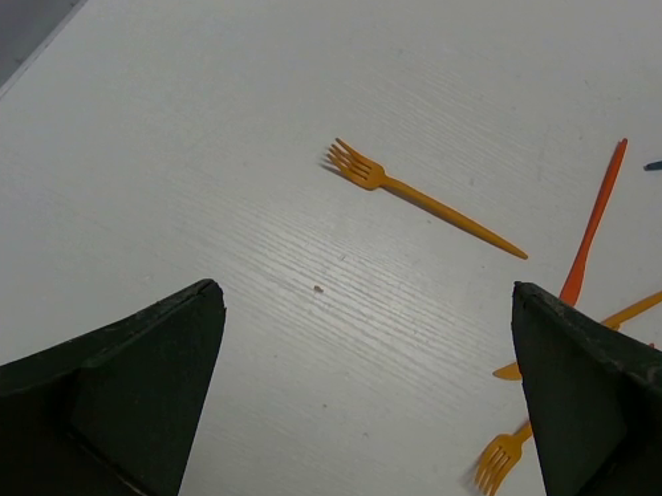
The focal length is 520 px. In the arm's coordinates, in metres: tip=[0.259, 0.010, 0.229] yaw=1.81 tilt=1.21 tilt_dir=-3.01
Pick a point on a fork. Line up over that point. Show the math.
Fork: pixel (365, 173)
Spot straight below the gripper: (283, 354)
Offset right in the picture ≈ 0.052 m
Offset up in the picture ≈ 0.137 m
Picture right, in the arm's axes = (cos(yaw), sin(yaw)) = (cos(1.81), sin(1.81)) = (-0.237, 0.972)
Picture up, in the arm's axes = (-sin(yaw), cos(yaw)) = (-0.972, -0.237)
Move = offset right × picture right + offset up × picture up = 0.052 × (-0.237, 0.972) + 0.137 × (-0.972, -0.237) = (-0.145, 0.018) m
New position = tip + move = (0.259, 0.010) + (-0.145, 0.018) = (0.114, 0.028) m
Length of the move = √((-0.145)² + 0.018²) = 0.146 m
Lined up to begin with (within 0.02 m)? 0.146 ≥ 0.02, so no
